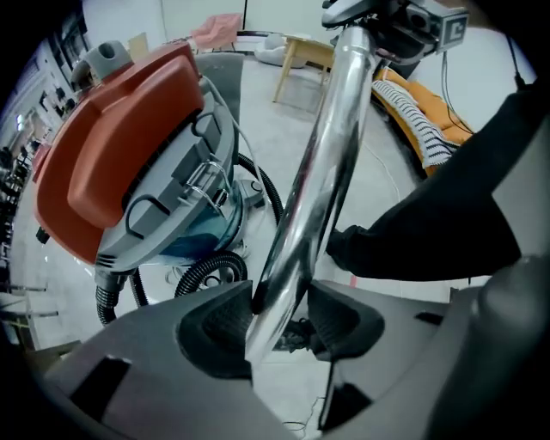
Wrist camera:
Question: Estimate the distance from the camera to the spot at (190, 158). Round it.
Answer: 10 centimeters

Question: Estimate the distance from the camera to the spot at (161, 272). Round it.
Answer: 34 centimeters

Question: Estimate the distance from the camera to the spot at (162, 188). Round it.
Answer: 9 centimeters

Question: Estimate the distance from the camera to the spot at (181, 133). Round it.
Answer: 10 centimeters

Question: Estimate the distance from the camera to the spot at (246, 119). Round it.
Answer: 63 centimeters

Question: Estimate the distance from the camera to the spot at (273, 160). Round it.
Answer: 56 centimeters

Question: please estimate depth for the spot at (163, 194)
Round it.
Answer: 9 centimeters

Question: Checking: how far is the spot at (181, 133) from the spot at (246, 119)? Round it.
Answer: 73 centimeters

